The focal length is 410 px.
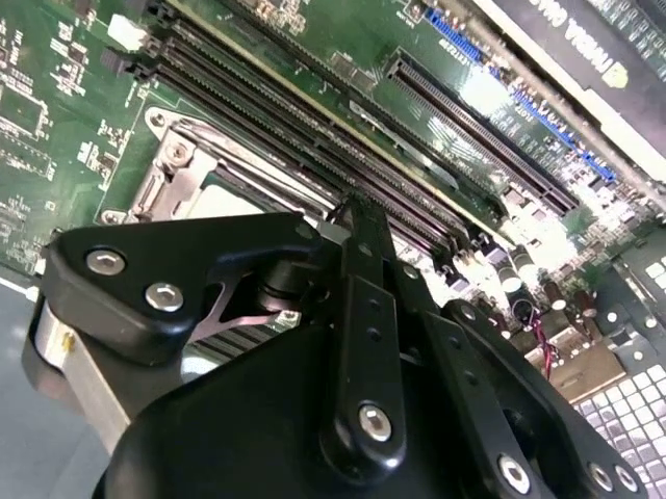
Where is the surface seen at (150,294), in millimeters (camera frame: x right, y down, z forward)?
(-32, 9, 73)

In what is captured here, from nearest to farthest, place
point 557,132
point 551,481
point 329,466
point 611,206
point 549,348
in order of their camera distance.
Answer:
point 329,466, point 551,481, point 557,132, point 611,206, point 549,348

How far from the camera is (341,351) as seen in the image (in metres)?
0.08

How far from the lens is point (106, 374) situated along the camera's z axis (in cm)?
6.9

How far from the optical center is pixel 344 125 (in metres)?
0.12

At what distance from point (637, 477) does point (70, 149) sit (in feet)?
0.68

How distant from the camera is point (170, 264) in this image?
8.2 cm

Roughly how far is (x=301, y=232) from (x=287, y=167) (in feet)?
0.18

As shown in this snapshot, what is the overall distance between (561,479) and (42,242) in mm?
223

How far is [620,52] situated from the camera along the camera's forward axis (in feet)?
0.24

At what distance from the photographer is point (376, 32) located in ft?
0.44

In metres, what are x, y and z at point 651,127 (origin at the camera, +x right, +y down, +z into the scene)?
(0.062, -0.023, 0.078)

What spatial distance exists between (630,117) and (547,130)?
7.9cm

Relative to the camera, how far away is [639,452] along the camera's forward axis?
15.6 centimetres

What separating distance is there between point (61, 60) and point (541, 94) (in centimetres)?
15.8

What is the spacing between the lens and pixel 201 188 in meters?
0.17

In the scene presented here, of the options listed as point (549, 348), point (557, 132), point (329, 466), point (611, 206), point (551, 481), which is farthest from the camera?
point (549, 348)

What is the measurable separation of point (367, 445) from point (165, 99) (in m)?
0.14

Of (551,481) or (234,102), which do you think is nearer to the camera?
(551,481)

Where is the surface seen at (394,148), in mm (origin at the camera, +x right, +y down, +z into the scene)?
(21, -32, 134)

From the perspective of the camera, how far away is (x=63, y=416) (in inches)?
7.14

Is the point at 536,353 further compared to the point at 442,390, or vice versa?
the point at 536,353

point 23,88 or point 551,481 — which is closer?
point 551,481
